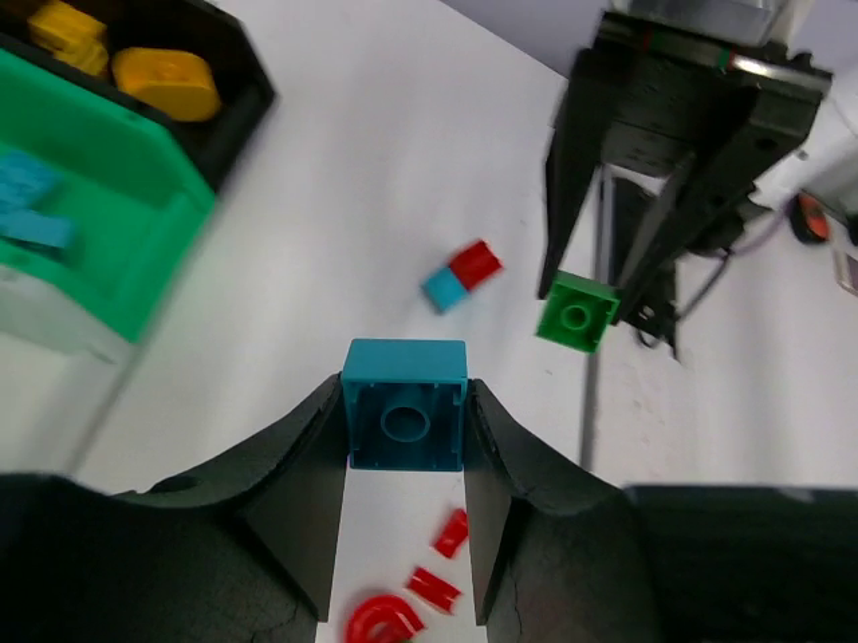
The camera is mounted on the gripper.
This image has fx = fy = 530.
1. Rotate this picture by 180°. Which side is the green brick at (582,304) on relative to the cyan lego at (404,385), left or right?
Left
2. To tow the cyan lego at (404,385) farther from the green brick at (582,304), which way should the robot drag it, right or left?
Left
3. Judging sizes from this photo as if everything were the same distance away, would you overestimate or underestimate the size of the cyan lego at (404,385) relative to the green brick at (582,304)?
Overestimate
